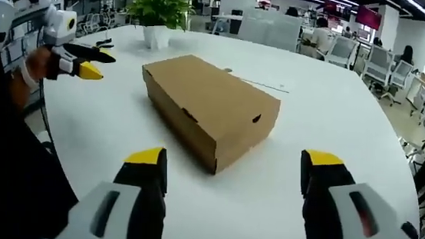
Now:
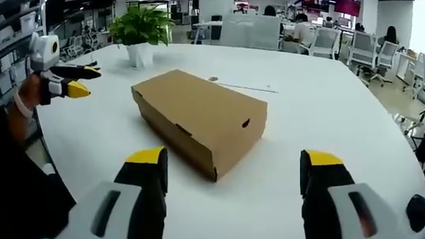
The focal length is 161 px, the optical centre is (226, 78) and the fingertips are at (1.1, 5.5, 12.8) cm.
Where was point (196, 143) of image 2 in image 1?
[201, 130]
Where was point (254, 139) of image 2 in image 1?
[261, 136]
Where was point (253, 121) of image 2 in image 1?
[264, 118]
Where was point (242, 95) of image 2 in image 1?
[255, 89]
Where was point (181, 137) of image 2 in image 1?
[185, 123]
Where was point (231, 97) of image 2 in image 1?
[244, 90]
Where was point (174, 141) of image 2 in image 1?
[177, 126]
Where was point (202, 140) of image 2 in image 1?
[207, 128]
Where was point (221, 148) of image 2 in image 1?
[226, 140]
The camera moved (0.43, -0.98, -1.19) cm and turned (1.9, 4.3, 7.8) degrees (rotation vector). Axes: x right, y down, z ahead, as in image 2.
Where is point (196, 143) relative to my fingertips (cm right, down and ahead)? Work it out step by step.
Same point in image 1: (201, 130)
Lens distortion: small
Without the rotation = (201, 130) rotated by (-1.9, -4.3, -7.8) degrees = (196, 141)
Shift in y = 141 − 143 = -2 px, too small to triangulate
Depth by eye ≈ 21.3 cm
Right of the camera ≈ -4.2 cm
Down from the camera ≈ 9.2 cm
From the fingertips = (right, down, depth) − fingertips = (-4.2, 9.2, 21.3) − (1.1, 5.5, 12.8) = (-5.3, 3.7, 8.5) cm
Would closing now pinch that exact spot? no
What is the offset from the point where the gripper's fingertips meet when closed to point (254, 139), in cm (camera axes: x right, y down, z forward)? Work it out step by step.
Same point in image 1: (261, 136)
Lens distortion: small
Without the rotation = (261, 136) rotated by (-1.9, -4.3, -7.8) degrees = (257, 137)
Shift in x = 257 − 254 = 3 px, too small to triangulate
Depth by eye ≈ 30.2 cm
Right of the camera ≈ 5.6 cm
Down from the camera ≈ 12.1 cm
From the fingertips = (right, down, depth) − fingertips = (5.6, 12.1, 30.2) − (1.1, 5.5, 12.8) = (4.5, 6.6, 17.4) cm
Would closing now pinch that exact spot? no
